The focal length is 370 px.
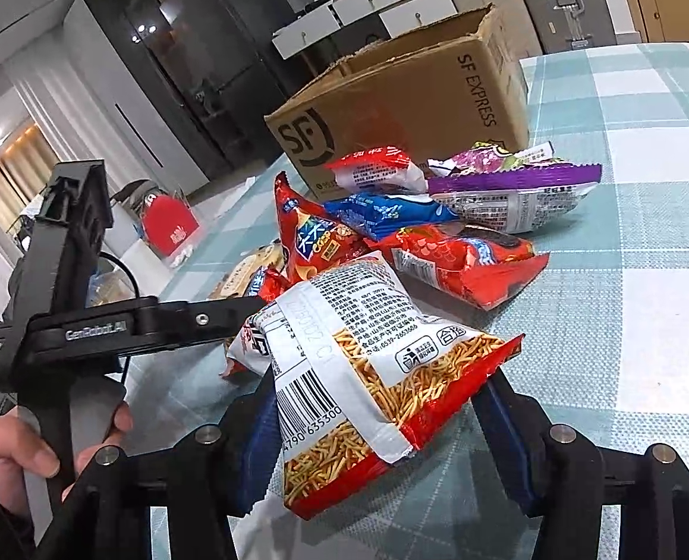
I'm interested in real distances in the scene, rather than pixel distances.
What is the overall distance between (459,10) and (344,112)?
1.743 metres

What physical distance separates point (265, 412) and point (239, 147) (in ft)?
9.899

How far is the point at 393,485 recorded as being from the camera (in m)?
0.144

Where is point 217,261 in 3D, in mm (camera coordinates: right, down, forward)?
(-161, -23, 444)

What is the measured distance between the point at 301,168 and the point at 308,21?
76.85 inches

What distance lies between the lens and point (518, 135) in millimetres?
234

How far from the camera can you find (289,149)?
13.63 inches

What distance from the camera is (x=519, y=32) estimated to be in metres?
1.339

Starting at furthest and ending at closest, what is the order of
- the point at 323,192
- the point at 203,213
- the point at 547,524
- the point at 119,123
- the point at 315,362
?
the point at 119,123 → the point at 203,213 → the point at 323,192 → the point at 315,362 → the point at 547,524

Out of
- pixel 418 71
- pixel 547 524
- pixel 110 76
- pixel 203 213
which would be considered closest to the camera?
pixel 547 524

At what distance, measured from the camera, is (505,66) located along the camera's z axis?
23.0cm

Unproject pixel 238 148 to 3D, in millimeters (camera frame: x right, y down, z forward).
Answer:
(-889, -1063, 2781)

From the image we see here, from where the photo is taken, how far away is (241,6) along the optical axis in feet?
5.793

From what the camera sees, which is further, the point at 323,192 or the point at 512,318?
the point at 323,192

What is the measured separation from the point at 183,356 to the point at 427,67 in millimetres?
325

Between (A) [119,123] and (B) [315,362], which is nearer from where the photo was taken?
(B) [315,362]

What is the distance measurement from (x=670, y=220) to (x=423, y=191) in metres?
0.173

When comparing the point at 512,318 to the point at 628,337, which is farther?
the point at 512,318

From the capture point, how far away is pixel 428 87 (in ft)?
0.763

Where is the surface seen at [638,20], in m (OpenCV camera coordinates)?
(1.615, -1.498, 1.146)

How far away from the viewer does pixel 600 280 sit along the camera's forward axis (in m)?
0.154

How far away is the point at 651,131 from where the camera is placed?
199 mm

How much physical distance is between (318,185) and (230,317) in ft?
0.735
